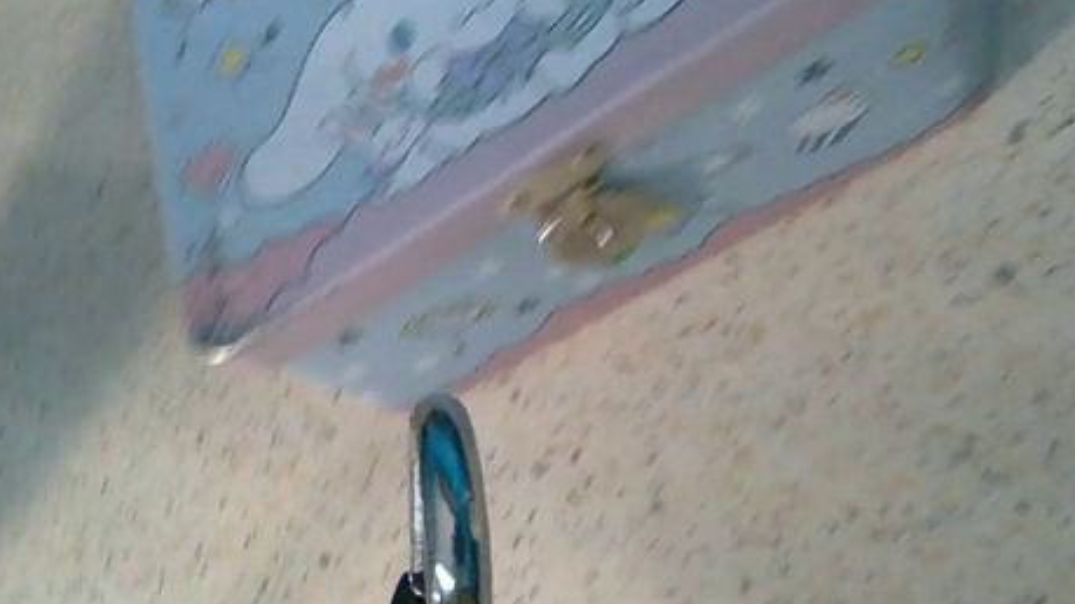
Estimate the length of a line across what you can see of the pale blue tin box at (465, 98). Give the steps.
Physical size ≈ 19.2 cm
Edges: (148, 98), (975, 98)
Apparent size = 975 - 148 = 827 px
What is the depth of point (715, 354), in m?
0.215
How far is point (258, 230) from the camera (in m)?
0.199
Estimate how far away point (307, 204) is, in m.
0.193
